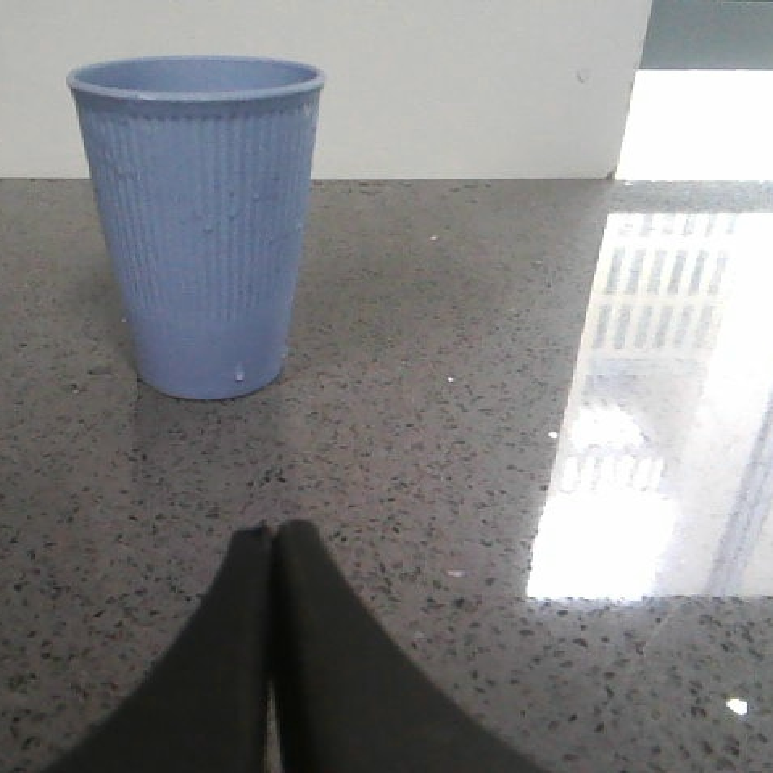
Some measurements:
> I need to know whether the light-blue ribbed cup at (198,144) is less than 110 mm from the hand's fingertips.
no
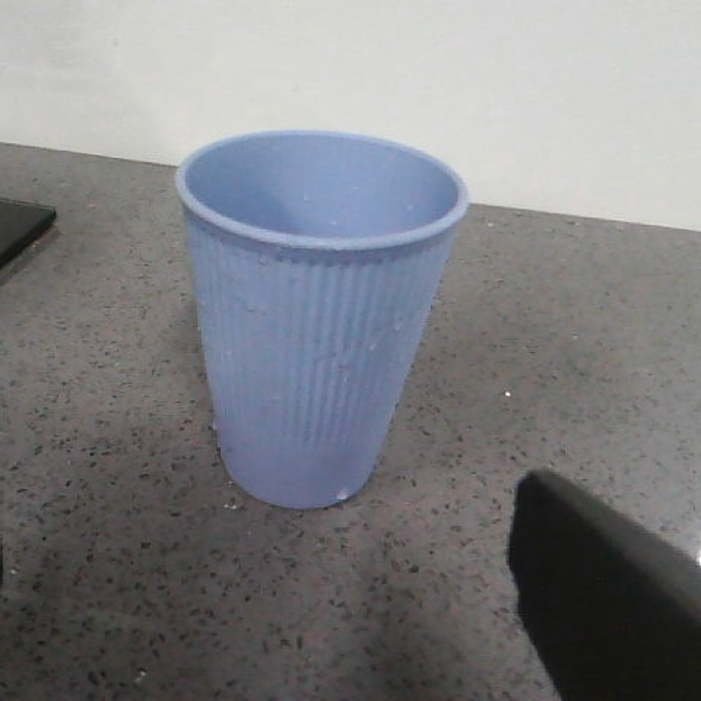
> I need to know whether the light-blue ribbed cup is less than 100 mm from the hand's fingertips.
yes
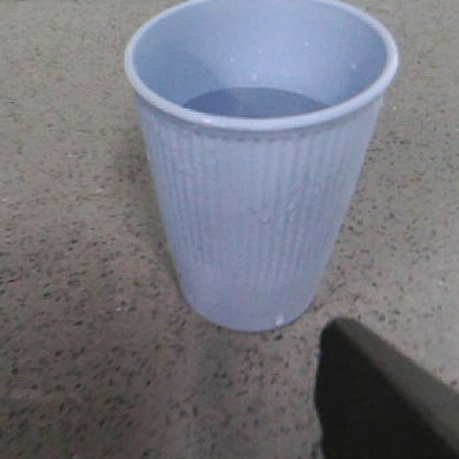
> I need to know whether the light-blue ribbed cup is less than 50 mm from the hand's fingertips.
no
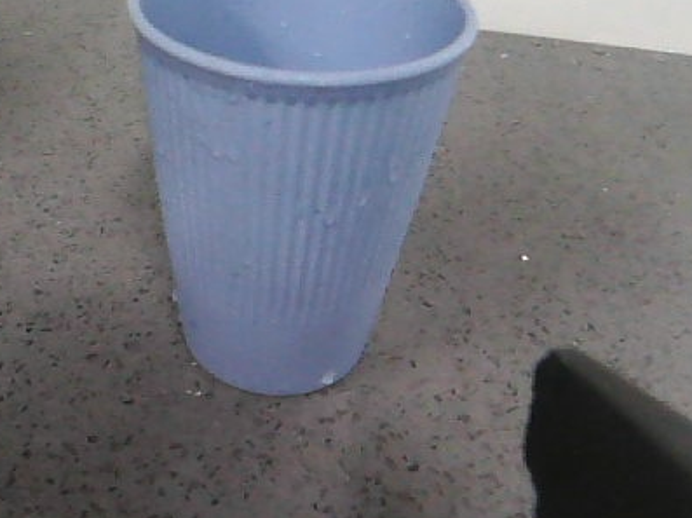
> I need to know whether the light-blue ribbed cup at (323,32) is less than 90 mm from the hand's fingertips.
no
